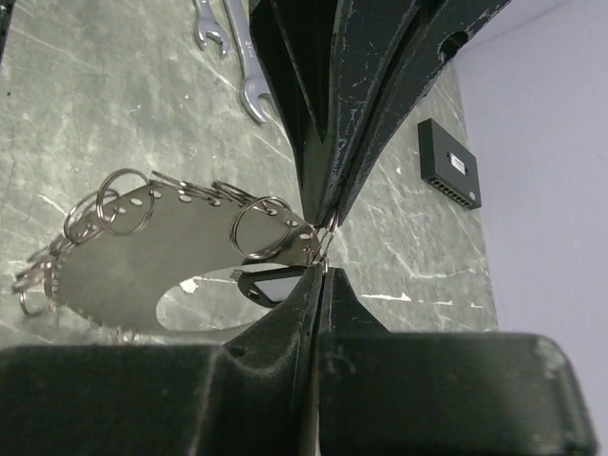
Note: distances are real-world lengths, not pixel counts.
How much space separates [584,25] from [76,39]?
0.783m

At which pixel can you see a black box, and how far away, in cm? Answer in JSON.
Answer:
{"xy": [450, 163], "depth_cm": 63.7}

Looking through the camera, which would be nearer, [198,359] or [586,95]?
[198,359]

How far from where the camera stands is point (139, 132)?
313mm

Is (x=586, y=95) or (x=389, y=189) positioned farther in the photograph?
(x=586, y=95)

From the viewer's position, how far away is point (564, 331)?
610 mm

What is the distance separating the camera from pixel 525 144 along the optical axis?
710 millimetres

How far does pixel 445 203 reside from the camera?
2.124ft

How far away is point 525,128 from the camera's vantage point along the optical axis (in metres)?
0.716

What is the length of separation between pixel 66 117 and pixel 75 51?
2.02 inches

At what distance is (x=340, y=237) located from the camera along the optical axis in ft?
1.459

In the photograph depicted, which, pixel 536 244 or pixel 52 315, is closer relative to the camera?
pixel 52 315

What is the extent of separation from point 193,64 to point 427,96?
46.4 cm

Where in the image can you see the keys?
[151, 272]

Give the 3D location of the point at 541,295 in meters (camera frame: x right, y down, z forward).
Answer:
(0.392, 0.113, 0.646)

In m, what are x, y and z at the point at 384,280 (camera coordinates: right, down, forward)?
(0.096, 0.062, 0.481)

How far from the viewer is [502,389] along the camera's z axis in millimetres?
30

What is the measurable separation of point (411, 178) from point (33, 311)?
47.6 cm

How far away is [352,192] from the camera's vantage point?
144mm
